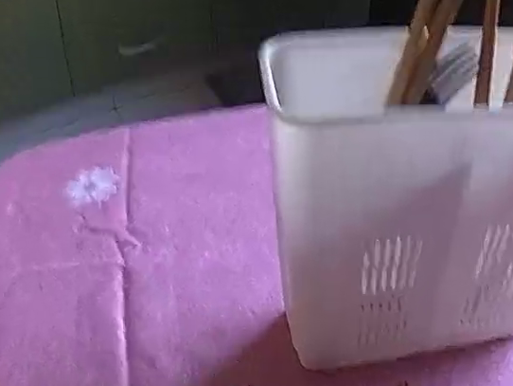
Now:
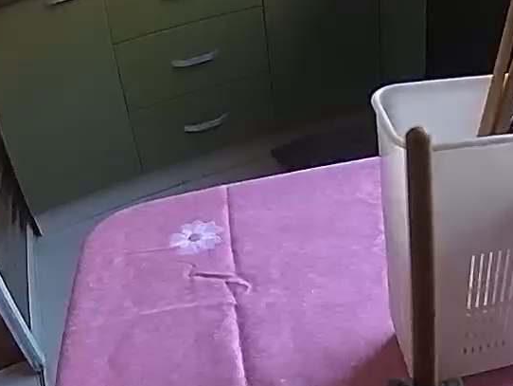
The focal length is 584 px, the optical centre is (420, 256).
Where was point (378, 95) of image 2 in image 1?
[269, 52]
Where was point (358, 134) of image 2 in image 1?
hidden
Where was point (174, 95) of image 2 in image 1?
[110, 17]
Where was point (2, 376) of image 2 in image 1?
out of view
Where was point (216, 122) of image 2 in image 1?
[151, 46]
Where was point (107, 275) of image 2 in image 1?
out of view
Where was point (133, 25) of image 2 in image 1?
out of view
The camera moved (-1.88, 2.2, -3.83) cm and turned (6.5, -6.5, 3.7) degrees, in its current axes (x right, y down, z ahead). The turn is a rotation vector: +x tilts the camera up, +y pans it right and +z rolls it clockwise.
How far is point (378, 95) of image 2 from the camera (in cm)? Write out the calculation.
Match in image 1: (269, 52)
Lens distortion: too large to triangulate
Depth ≈ 26.2 cm
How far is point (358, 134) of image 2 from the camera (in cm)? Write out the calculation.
Match in image 1: hidden, so can't triangulate
Depth ≈ 201.3 cm
